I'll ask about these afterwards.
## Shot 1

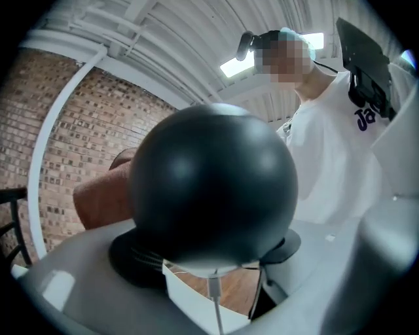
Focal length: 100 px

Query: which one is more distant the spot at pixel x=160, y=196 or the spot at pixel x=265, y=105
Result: spot at pixel x=265, y=105
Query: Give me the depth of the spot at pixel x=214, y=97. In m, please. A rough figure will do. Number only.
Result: 1.71
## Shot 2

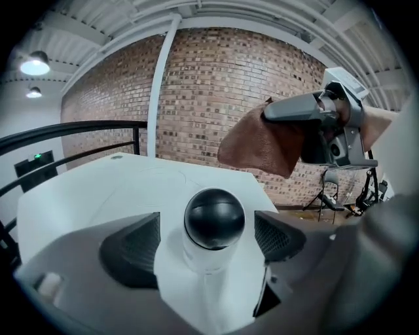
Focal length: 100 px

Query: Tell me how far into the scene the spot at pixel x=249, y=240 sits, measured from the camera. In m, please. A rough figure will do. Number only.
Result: 0.15
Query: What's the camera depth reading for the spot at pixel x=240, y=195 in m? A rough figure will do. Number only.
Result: 0.29
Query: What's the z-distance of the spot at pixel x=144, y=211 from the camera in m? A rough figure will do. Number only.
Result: 0.18
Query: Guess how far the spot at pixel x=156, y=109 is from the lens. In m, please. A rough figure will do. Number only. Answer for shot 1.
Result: 1.13
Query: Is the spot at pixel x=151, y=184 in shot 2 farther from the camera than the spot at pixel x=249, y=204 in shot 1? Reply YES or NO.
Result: YES
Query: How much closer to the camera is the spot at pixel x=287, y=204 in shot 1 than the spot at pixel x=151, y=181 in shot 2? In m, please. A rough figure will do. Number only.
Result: 0.23
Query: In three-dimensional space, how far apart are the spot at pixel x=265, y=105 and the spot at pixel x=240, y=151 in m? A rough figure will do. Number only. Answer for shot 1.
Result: 2.69
